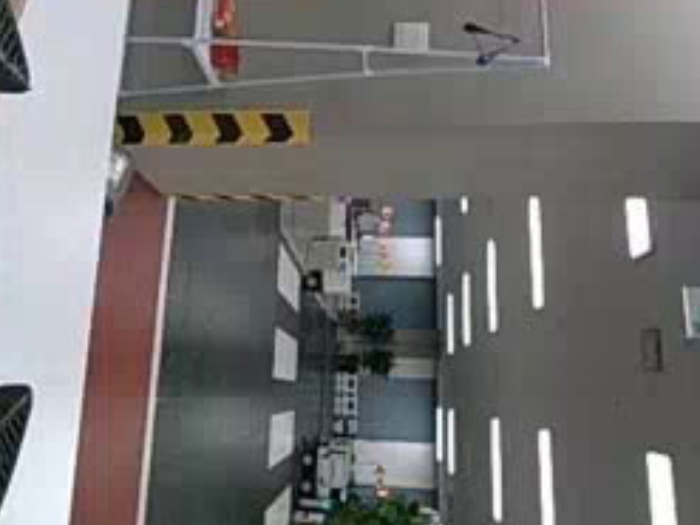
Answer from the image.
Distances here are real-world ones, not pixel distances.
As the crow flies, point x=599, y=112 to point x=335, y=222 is 6.51 m.
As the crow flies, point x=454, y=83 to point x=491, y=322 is 7.25 m.
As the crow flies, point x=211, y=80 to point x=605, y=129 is 1.37 m.
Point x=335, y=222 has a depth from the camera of 8.58 m.
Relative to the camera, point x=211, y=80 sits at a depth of 2.14 m.
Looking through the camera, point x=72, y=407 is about 0.48 m away.
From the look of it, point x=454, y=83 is 2.20 m from the camera.
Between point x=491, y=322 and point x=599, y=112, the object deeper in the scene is point x=491, y=322.
